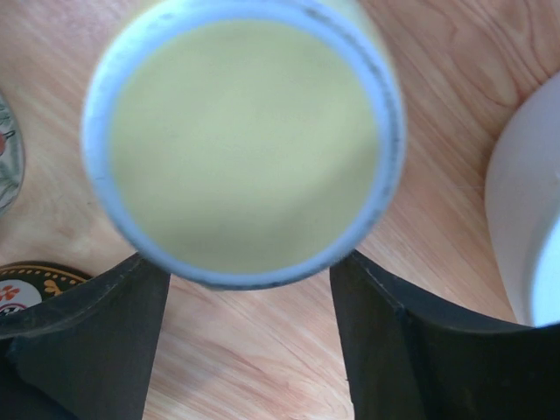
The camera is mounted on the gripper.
Input: I'd like the distance from the camera to the spot at pixel (x=191, y=102). Give it in cm.
Output: 6.7 cm
Input: How far are the spot at pixel (x=473, y=214) and the spot at pixel (x=552, y=401) from each other? Give it in cm.
Output: 16.2 cm
Input: What's the camera's distance to the spot at pixel (x=552, y=401)? Give it in cm.
Output: 4.6 cm
Input: Need to know the nearer one: the spot at pixel (x=473, y=214) or the spot at pixel (x=290, y=367).
Output: The spot at pixel (x=473, y=214)
Input: Measure the straight-line distance from the spot at pixel (x=108, y=255) to the spot at pixel (x=218, y=233). Give it in cm.
Output: 13.8 cm
Input: Distance to the spot at pixel (x=389, y=66) exceeds distance to the spot at pixel (x=218, y=233) by how much? Give it in cm.
Output: 7.8 cm
Input: Quick one: depth of the spot at pixel (x=108, y=255)? Give it in cm.
Output: 19.2 cm
